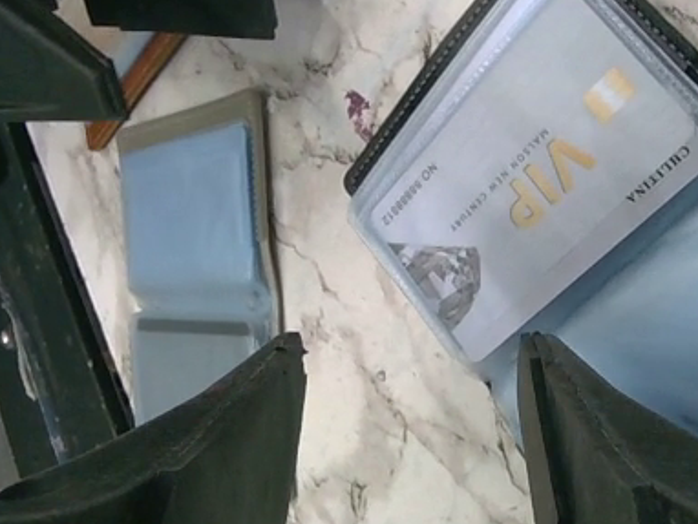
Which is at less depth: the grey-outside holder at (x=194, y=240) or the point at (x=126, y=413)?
The grey-outside holder at (x=194, y=240).
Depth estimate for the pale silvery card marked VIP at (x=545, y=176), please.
About 0.172 metres.
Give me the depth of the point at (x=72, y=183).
About 0.405 metres.
